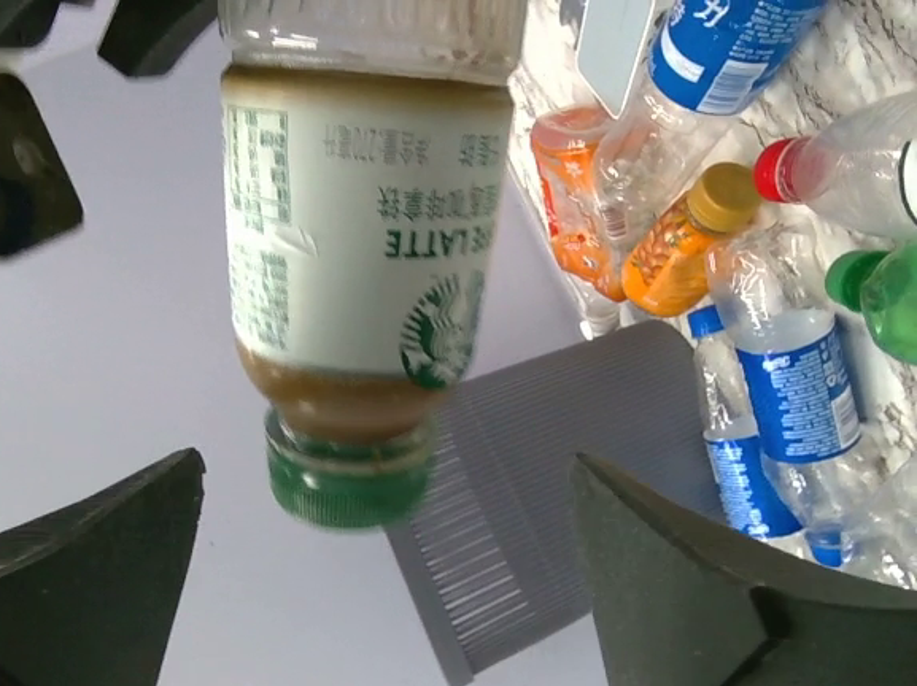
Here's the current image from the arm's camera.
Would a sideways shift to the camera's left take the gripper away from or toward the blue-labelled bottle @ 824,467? away from
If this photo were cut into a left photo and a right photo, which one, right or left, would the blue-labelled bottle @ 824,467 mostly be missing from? left
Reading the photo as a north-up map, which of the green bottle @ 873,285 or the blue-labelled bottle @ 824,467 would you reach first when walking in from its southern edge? the blue-labelled bottle
